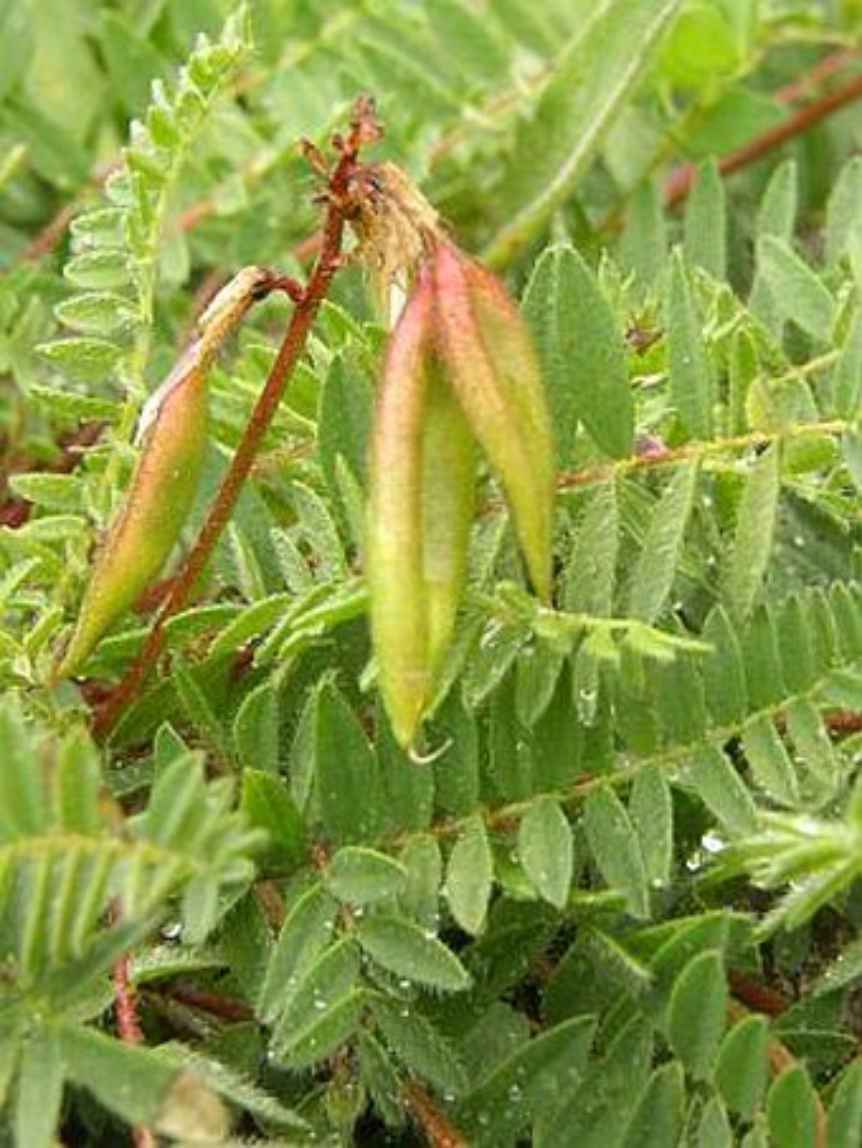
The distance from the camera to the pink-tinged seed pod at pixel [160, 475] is 187 millimetres.
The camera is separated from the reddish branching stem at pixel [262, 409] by 186 millimetres.
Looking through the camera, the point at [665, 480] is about 196 millimetres away.
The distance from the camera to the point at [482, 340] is 176 millimetres.
